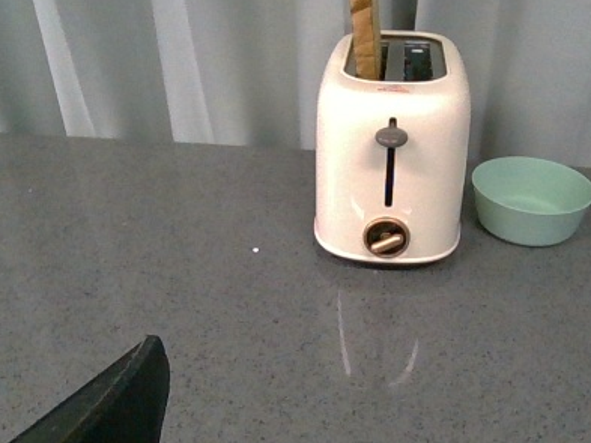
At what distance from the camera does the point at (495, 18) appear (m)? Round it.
0.66
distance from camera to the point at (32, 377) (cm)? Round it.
45
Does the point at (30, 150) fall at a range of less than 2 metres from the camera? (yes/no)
Yes.
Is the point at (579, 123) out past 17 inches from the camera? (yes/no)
Yes.
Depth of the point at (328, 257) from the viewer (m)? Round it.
0.56
